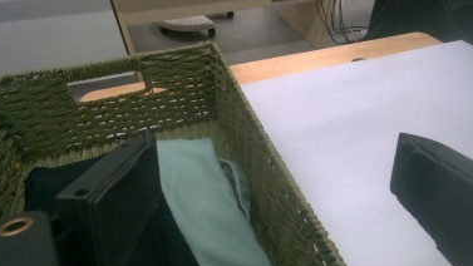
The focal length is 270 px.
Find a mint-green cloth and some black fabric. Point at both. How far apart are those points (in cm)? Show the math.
Mint-green cloth: pixel (216, 230), depth ~ 22.4 cm
Black fabric: pixel (163, 260), depth ~ 21.0 cm
Gap across the image ~ 4.3 cm
Depth gap = 22.4 - 21.0 = 1.4 cm
Distance = sqrt(gap across the image**2 + depth gap**2) = sqrt(4.3**2 + 1.4**2) = 4.5 cm
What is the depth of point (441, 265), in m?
0.265
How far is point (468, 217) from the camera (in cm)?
6.8
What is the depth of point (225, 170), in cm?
27.5
